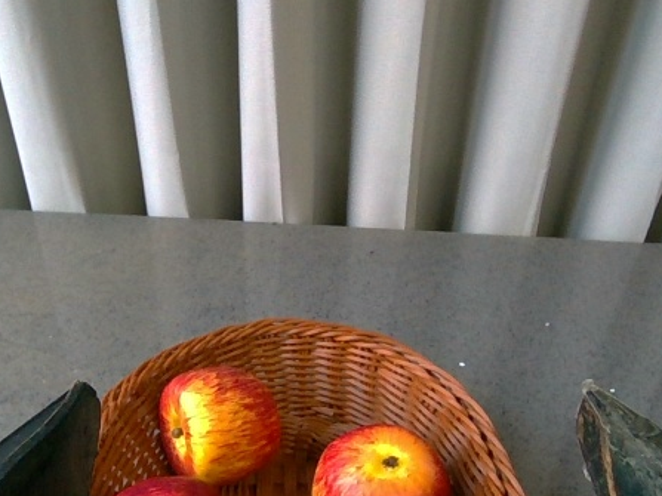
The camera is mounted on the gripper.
Work out how much the end effector should move sideways and vertically to point at the apples near (x=382, y=489). Reply in plain English. -> Just 4.1cm right and 15.4cm down.
Along the approach vector, what's the offset from the TCP to the apples near (x=382, y=489)? Reply in plain English. -> About 11.4cm along the axis.
